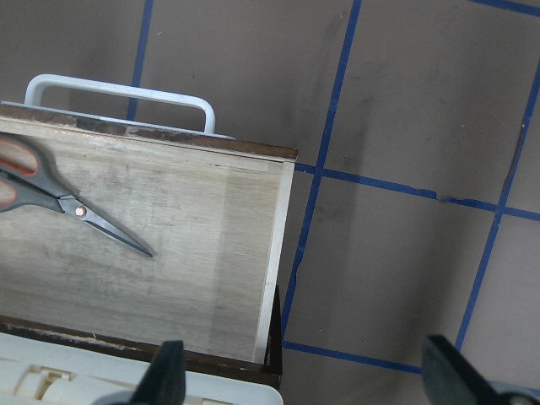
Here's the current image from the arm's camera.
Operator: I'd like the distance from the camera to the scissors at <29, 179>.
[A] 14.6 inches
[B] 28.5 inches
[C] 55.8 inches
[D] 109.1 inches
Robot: [A] 14.6 inches
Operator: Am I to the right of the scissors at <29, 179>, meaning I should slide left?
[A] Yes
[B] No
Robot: [A] Yes
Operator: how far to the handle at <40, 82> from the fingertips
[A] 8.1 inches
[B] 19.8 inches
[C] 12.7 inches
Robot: [C] 12.7 inches
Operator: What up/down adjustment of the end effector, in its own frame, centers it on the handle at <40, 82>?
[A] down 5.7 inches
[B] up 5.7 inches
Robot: [B] up 5.7 inches
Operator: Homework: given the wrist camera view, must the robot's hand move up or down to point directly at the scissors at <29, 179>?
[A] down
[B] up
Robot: [B] up
